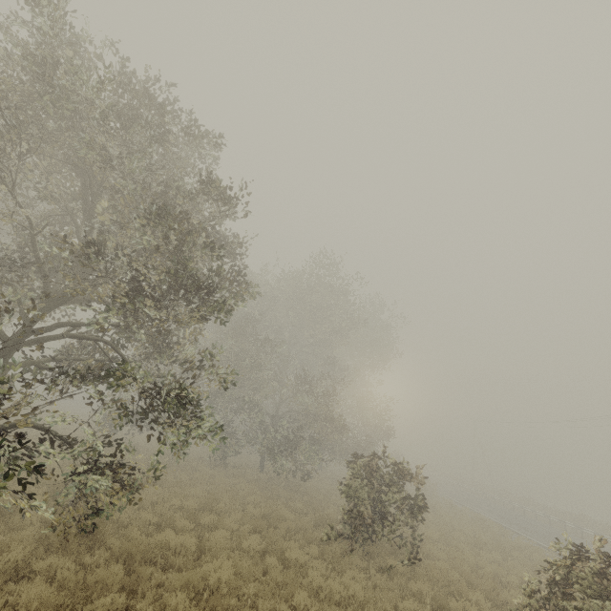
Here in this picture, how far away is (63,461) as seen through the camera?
13234 mm

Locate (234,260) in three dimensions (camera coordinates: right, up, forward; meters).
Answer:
(-2.39, 1.52, 10.26)

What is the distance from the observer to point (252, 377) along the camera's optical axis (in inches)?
824

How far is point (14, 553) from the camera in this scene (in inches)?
228

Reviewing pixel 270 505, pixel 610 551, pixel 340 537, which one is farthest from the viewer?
pixel 610 551

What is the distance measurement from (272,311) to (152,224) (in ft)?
60.2

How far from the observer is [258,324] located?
20.7 metres

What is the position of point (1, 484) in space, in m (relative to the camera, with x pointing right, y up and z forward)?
(-4.17, -2.45, 4.19)

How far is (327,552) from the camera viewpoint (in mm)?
9500

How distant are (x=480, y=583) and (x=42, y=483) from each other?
15.3 meters

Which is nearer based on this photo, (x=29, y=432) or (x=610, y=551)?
(x=29, y=432)

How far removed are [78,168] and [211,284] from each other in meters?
5.03

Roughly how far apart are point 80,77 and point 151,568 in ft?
34.7

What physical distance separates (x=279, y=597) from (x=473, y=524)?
18.3m

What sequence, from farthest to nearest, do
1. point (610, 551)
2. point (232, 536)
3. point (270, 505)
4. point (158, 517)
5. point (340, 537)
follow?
point (610, 551), point (270, 505), point (340, 537), point (232, 536), point (158, 517)

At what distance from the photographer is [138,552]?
702cm

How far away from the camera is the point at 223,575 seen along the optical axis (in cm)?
690

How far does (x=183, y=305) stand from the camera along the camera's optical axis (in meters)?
6.37

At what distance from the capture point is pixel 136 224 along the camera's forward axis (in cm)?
677

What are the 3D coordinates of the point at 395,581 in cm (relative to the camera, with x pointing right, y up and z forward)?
(263, -806, 891)

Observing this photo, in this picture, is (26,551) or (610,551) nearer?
(26,551)

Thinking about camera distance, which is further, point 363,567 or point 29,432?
point 29,432
